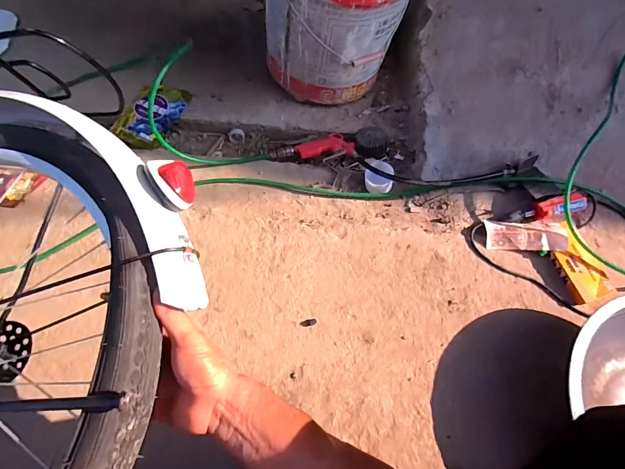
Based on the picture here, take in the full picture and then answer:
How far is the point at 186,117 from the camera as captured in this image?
78.1cm

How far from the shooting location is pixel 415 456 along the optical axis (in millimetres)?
530

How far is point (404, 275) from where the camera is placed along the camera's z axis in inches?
25.66

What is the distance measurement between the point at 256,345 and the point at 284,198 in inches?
11.70

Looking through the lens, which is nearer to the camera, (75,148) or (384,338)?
(75,148)

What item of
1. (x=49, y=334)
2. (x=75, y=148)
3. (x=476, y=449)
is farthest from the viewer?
(x=49, y=334)

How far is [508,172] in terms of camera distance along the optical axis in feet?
2.316

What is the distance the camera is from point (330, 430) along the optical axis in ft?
1.770

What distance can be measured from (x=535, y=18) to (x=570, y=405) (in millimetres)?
807

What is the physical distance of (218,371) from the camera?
0.331m

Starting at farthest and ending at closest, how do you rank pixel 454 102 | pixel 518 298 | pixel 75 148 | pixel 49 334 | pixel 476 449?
1. pixel 454 102
2. pixel 518 298
3. pixel 49 334
4. pixel 476 449
5. pixel 75 148

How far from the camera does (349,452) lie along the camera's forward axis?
1.010ft

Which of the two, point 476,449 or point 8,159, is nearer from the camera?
point 8,159

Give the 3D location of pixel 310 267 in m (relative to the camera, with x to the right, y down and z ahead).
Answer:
(-0.004, 0.061, 0.649)

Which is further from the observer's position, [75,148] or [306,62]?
[306,62]

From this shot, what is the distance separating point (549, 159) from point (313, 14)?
54.8 centimetres

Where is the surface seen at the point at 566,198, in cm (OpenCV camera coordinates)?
(47.0, -6.6, 64.7)

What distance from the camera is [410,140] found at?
0.777 m

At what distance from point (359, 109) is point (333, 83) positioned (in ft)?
0.339

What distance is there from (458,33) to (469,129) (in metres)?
0.239

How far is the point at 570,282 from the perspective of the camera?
64.7cm

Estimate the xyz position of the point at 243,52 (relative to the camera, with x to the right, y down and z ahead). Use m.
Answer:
(-0.172, -0.458, 0.879)
